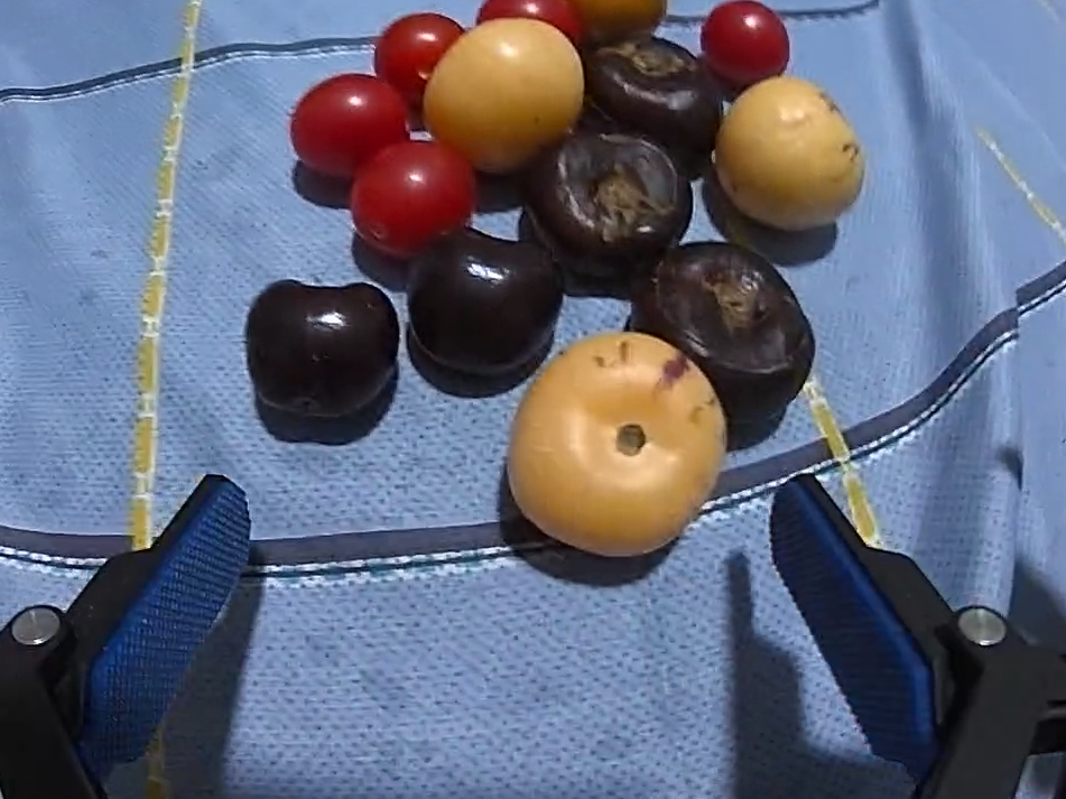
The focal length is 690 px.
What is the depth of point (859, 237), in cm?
18.4
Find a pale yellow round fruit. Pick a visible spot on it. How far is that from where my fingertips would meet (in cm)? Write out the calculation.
Where the fingertips would meet: at (505, 478), depth ≈ 13.1 cm
Pale yellow round fruit: at (508, 87), depth ≈ 15.9 cm
Forward = object depth − fingertip depth = 15.9 − 13.1 = 2.8 cm
Right of the fingertips ≈ 0.1 cm
Down from the fingertips ≈ -8.5 cm
Distance = √(forward² + right² + down²) = √(2.8² + 0.1² + (-8.5)²) = 8.9 cm
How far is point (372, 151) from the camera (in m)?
0.168
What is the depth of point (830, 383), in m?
0.156
